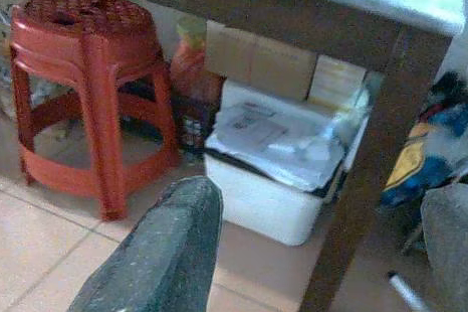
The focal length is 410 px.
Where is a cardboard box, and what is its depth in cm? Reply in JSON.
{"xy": [275, 67], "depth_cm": 107.6}
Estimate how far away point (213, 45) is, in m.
1.094
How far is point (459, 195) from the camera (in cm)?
9.0
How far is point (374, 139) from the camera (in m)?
0.599
